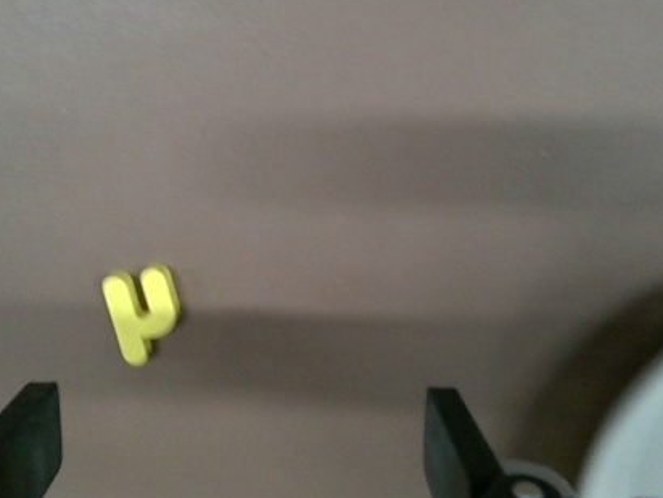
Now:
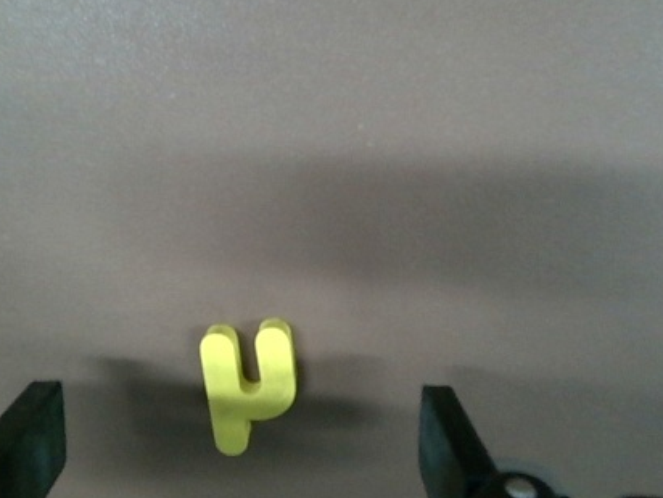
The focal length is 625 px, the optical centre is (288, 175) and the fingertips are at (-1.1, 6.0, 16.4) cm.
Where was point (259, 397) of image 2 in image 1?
[150, 321]
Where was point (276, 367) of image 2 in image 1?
[160, 299]
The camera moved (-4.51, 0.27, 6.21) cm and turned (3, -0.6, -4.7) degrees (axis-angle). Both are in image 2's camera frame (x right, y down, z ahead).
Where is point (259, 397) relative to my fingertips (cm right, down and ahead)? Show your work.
Same point in image 1: (150, 321)
Lens distortion: small
Corrected for the turn = (150, 321) rotated by (-3, 0.6, 4.7) degrees = (142, 344)
Disparity in x = 142 − 259 = -117 px
Pixels from centre = 142 − 288 = -146 px
Depth = (focal length × move right − pixels from centre × move ahead) / disparity = (625 × (-4.51) − (-146) × 6.21) / (-117) = (-2818.75 − (-906.66)) / (-117) = -1912.09 / (-117) = 16.3 cm
Right of the camera = (x − centre x) × depth / focal length = (259 − 288) × 16.3 / 625 = -0.8 cm
Down from the camera = (y − centre y) × depth / focal length = (397 − 175) × 16.3 / 625 = 5.8 cm
From the fingertips = (right, down, depth) − fingertips = (-0.8, 5.8, 16.3) − (-1.1, 6.0, 16.4) = (0.3, -0.2, -0.1) cm
Is that point where the fingertips would close? yes
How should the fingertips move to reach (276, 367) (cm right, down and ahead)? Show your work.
Same point in image 1: (160, 299)
Lens distortion: small
Corrected for the turn = (160, 299) rotated by (-3, 0.6, 4.7) degrees = (154, 322)
Disparity in x = 154 − 276 = -122 px
Pixels from centre = 154 − 288 = -134 px
Depth = (focal length × move right − pixels from centre × move ahead) / disparity = (625 × (-4.51) − (-134) × 6.21) / (-122) = (-2818.75 − (-832.14)) / (-122) = -1986.61 / (-122) = 16.3 cm
Right of the camera = (x − centre x) × depth / focal length = (276 − 288) × 16.3 / 625 = -0.3 cm
Down from the camera = (y − centre y) × depth / focal length = (367 − 175) × 16.3 / 625 = 5.0 cm
From the fingertips = (right, down, depth) − fingertips = (-0.3, 5.0, 16.3) − (-1.1, 6.0, 16.4) = (0.8, -1.0, -0.1) cm
Is that point where the fingertips would close? yes
